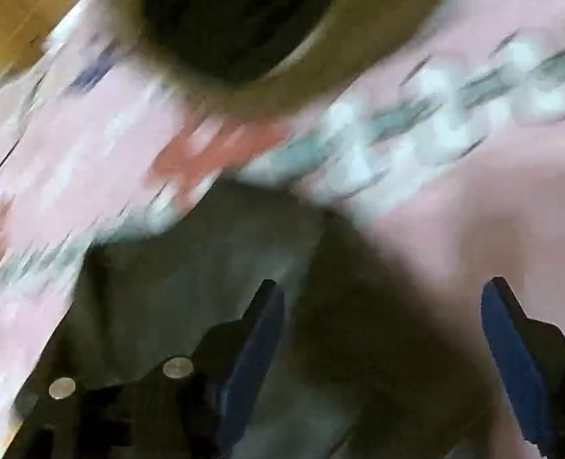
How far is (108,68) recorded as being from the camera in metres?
0.476

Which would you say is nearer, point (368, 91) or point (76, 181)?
point (368, 91)

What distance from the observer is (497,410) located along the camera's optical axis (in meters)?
0.162

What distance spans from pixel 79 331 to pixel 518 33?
0.408m

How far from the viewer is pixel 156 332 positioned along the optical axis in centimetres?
29.1

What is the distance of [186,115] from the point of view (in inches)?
13.73

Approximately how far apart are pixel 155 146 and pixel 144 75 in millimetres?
108

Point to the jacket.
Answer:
[307, 443]

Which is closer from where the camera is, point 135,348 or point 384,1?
point 384,1

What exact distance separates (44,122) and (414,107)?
23.20 inches

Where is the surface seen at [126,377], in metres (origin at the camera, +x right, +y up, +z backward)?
(-0.128, -0.117, -0.300)

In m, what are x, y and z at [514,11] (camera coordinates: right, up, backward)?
(0.135, 0.132, -0.197)

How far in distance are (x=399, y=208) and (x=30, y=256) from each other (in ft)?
1.579

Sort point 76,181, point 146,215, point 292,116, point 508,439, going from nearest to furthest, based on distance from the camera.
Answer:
point 508,439
point 292,116
point 146,215
point 76,181

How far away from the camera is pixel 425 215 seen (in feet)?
0.683

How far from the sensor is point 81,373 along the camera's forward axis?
1.068ft

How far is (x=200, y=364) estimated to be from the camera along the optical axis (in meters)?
0.091

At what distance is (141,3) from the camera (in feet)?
0.943
